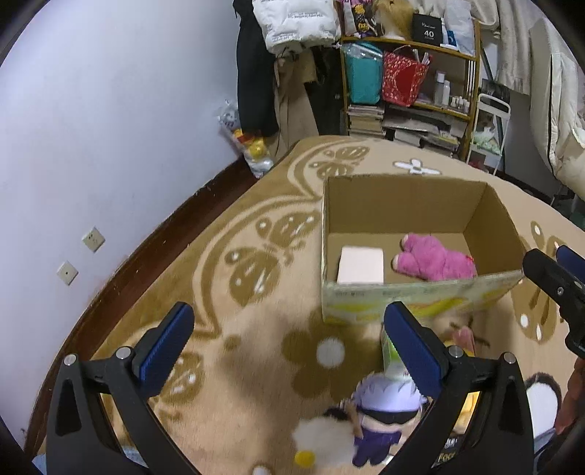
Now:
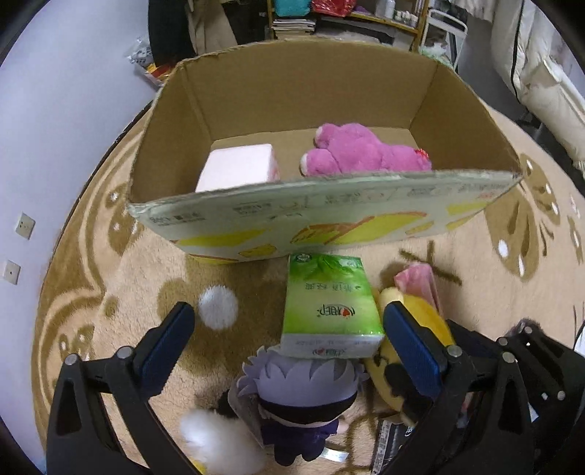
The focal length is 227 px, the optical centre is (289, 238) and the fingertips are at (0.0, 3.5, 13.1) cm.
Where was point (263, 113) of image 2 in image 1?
[370, 220]
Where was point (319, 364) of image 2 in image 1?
[403, 384]
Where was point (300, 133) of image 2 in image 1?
[391, 237]
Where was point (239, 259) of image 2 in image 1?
[353, 322]
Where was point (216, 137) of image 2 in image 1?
[334, 231]
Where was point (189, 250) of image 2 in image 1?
[330, 312]
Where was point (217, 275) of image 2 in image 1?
[332, 331]
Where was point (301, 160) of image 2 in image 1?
[393, 259]
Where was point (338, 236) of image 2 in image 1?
[417, 311]
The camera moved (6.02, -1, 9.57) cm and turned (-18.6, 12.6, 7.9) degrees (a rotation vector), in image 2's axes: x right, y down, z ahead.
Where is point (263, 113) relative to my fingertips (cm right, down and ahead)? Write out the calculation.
In image 1: (370, 220)
Lens distortion: too large to triangulate
Depth ≈ 19.8 cm
Right of the camera ≈ -2.5 cm
Down from the camera ≈ -12.4 cm
From the fingertips = (right, down, depth) - fingertips = (-2.5, -12.4, 19.8) - (0.0, 3.5, 13.1) = (-2.5, -15.9, 6.7) cm
Between the fingers? no
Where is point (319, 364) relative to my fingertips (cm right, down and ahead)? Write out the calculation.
In image 1: (403, 384)
Lens distortion: too large to triangulate
Depth ≈ 11.1 cm
Right of the camera ≈ 1.6 cm
Down from the camera ≈ 6.9 cm
From the fingertips = (right, down, depth) - fingertips = (1.6, 6.9, 11.1) - (0.0, 3.5, 13.1) = (1.6, 3.4, -2.0) cm
Between the fingers? no
